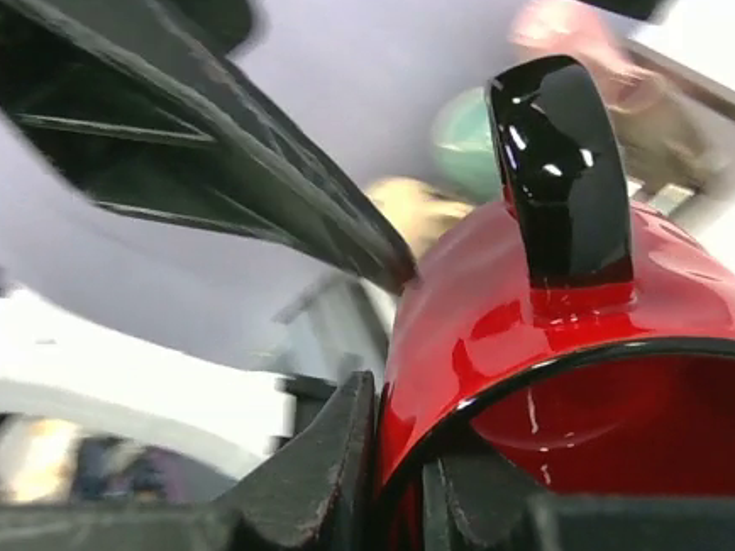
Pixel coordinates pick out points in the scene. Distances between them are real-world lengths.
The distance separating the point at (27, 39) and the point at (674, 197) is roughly 19.8 inches.
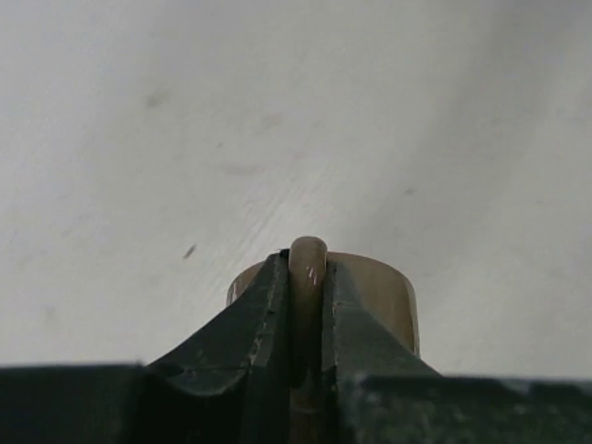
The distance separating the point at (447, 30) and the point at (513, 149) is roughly 4.4 inches.
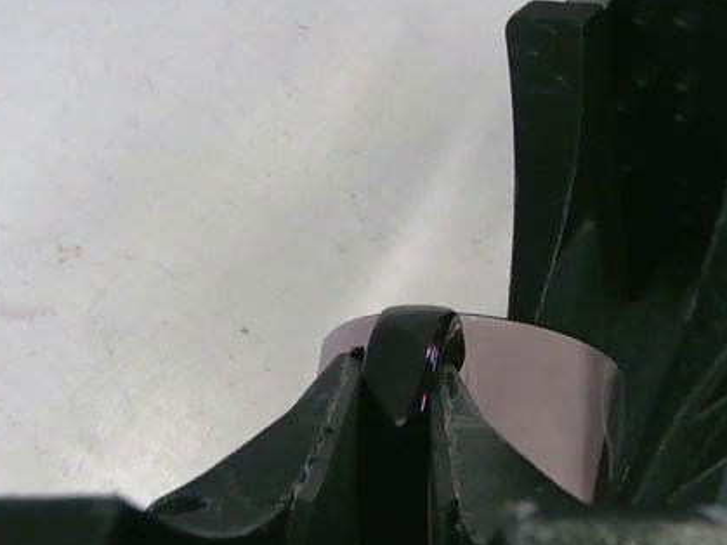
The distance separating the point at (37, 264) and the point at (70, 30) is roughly 7.1 inches.
